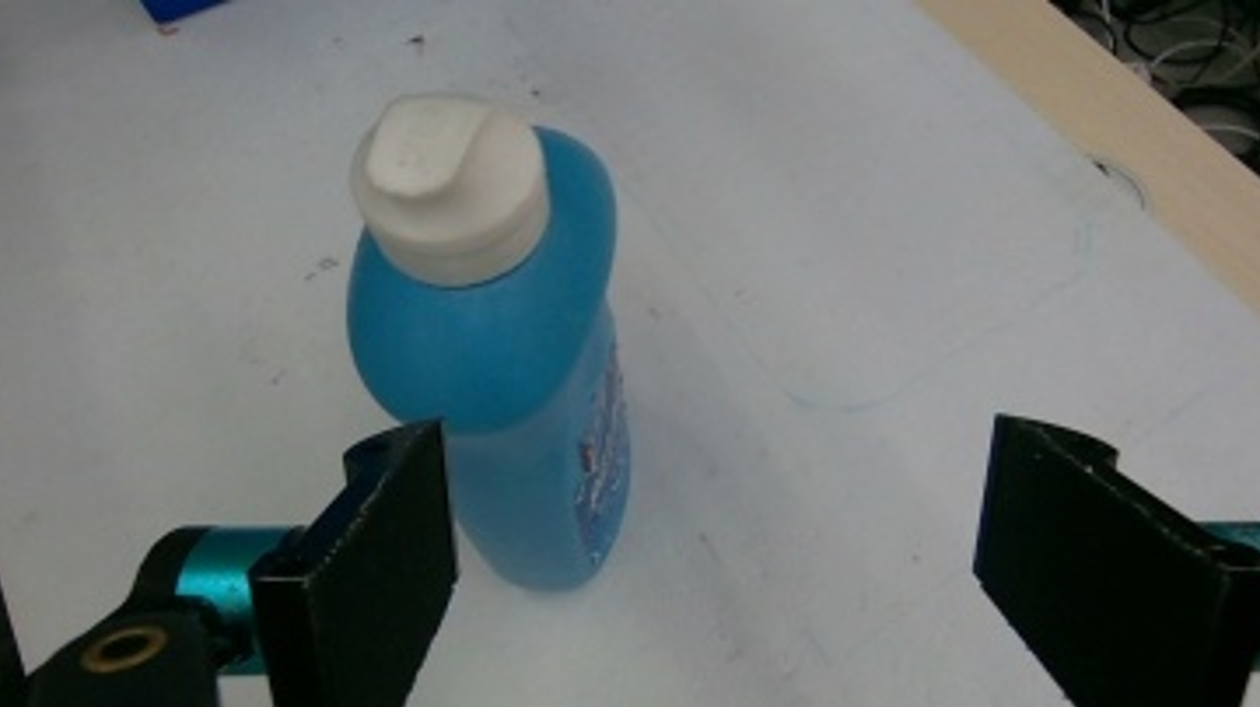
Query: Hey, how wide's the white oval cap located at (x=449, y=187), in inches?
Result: 1.2 inches
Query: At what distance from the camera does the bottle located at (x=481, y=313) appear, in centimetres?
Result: 13.8 centimetres
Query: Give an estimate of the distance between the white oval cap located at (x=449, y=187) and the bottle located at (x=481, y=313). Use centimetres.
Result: 2.4 centimetres
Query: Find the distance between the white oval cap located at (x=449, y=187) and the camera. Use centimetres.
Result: 12.1 centimetres
